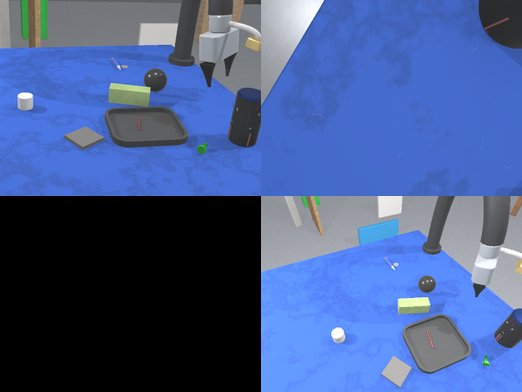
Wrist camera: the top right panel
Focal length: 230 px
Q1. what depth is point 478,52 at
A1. 19.0 cm

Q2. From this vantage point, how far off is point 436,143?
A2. 19.7 cm

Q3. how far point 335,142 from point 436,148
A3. 8.7 cm

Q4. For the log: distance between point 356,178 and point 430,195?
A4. 6.8 cm

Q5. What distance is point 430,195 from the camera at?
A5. 20.2 cm

